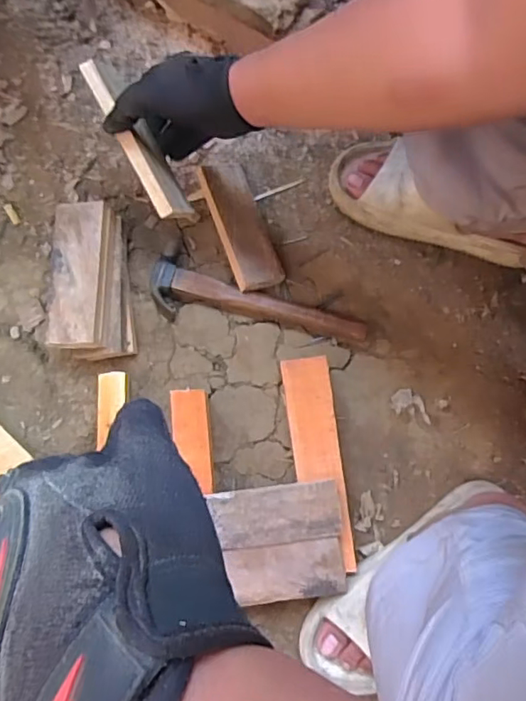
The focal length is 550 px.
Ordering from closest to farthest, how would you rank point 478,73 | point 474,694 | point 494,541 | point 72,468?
point 72,468 < point 474,694 < point 478,73 < point 494,541

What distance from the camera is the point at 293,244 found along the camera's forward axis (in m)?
0.735

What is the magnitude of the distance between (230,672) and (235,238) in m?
0.611

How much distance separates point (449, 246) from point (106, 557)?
0.663 metres

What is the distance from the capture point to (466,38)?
0.323 m

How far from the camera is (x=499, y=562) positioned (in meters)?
0.388

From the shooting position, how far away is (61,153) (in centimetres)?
76.7

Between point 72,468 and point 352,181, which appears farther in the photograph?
point 352,181

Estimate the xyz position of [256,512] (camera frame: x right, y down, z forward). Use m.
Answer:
(-0.007, 0.177, 0.602)

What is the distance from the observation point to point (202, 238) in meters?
0.739

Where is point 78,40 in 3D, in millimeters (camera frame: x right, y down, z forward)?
(-267, -448, 802)

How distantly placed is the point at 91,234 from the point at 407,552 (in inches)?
19.49

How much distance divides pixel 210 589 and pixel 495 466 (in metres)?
0.606

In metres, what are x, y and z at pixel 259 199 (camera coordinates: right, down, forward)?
(-0.004, -0.203, 0.743)

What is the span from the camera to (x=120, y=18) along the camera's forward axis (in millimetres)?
810

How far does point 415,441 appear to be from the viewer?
0.679m

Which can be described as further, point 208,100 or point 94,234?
point 94,234

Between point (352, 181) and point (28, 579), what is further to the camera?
point (352, 181)

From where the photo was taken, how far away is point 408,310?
0.715 meters

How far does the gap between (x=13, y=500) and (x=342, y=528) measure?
46.5 centimetres

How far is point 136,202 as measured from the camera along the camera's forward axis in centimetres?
74.5

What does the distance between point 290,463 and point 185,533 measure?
0.518 m

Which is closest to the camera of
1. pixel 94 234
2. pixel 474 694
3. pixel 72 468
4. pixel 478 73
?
pixel 72 468
